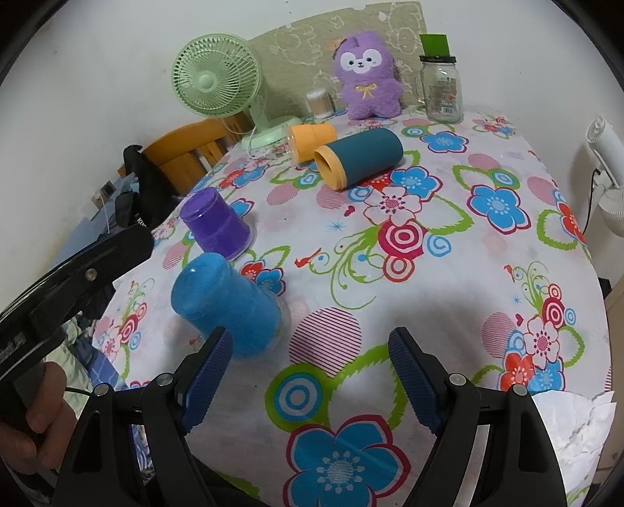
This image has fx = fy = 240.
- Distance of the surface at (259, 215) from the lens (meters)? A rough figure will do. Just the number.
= 0.32
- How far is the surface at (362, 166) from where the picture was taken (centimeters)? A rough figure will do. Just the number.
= 27
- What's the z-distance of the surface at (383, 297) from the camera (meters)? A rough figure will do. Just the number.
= 0.19
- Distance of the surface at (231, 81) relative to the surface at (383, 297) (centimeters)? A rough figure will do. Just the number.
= 49
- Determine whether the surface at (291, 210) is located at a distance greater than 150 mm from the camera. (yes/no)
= Yes.
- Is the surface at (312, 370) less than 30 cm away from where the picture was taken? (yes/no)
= Yes.
